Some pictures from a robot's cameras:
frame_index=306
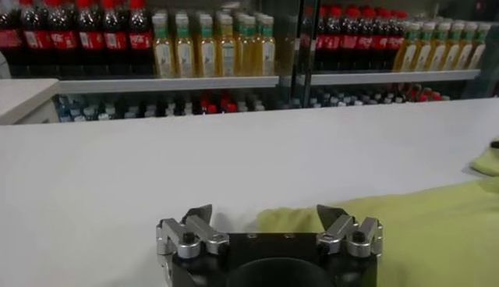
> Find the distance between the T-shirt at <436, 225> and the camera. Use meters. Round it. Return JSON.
{"result_m": 0.23}
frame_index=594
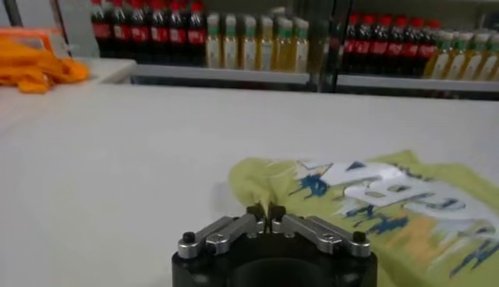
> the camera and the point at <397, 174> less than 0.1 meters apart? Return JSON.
{"result": false}
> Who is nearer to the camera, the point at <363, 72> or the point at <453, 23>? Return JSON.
{"result": "point at <363, 72>"}
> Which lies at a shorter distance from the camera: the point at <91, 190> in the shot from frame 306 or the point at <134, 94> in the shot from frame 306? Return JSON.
{"result": "point at <91, 190> in the shot from frame 306"}
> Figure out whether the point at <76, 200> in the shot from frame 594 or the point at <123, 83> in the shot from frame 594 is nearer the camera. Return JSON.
{"result": "point at <76, 200> in the shot from frame 594"}
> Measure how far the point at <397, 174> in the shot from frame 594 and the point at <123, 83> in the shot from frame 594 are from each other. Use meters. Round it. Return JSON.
{"result_m": 0.75}
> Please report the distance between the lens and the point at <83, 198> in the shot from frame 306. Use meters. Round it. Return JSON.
{"result_m": 0.24}
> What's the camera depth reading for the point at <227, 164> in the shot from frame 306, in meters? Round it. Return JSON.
{"result_m": 0.31}
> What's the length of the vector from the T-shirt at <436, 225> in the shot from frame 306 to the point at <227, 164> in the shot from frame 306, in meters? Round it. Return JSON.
{"result_m": 0.22}
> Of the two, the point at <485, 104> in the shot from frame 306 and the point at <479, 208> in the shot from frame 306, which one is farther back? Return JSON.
{"result": "point at <485, 104> in the shot from frame 306"}
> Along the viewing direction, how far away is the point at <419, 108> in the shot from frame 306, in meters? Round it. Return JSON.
{"result_m": 0.50}
